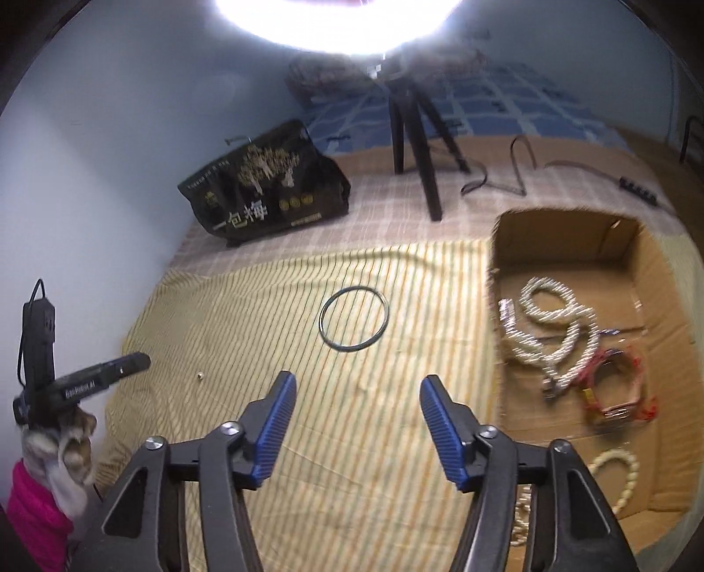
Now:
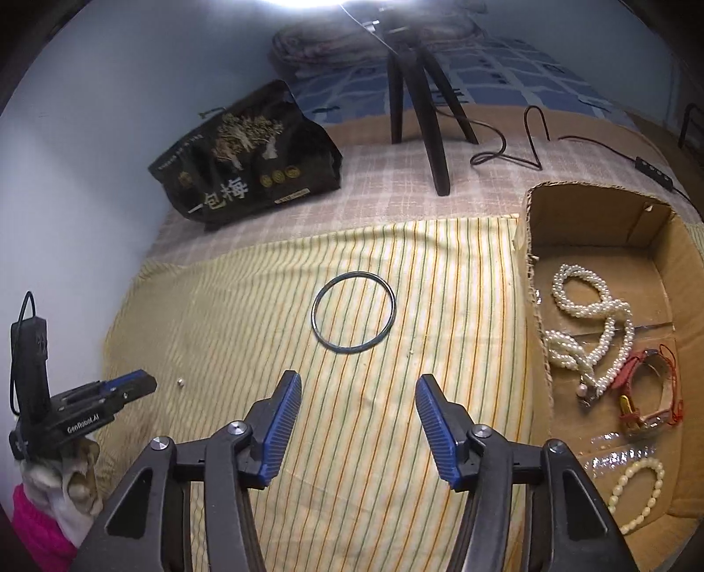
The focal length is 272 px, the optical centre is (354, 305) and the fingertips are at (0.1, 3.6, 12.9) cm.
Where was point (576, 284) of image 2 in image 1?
[544, 295]
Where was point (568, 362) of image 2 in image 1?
[531, 360]
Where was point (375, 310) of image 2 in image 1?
[371, 317]
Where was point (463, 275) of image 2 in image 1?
[446, 289]
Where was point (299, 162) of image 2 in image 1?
[312, 190]
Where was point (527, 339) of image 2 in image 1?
[496, 341]
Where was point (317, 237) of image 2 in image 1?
[327, 256]
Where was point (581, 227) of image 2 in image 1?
[550, 245]
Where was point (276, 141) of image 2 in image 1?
[293, 171]
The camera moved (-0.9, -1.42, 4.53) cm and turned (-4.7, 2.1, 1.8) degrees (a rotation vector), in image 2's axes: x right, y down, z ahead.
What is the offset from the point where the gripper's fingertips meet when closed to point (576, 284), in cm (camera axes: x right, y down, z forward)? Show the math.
In image 1: (544, 295)
Lens distortion: too large to triangulate
Depth ≈ 15.3 cm
Right of the camera ≈ 16.7 cm
Down from the camera ≈ -1.5 cm
Offset = (right, down, depth) − fingertips = (16.7, -1.5, 15.3) − (0.1, 3.6, 12.9) = (16.6, -5.1, 2.4) cm
Between the fingers? no
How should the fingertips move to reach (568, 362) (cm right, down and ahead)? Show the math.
In image 1: (531, 360)
Lens distortion: too large to triangulate
Depth ≈ 13.5 cm
Right of the camera ≈ 14.2 cm
Down from the camera ≈ 3.8 cm
Offset = (right, down, depth) − fingertips = (14.2, 3.8, 13.5) − (0.1, 3.6, 12.9) = (14.1, 0.2, 0.6) cm
Between the fingers? no
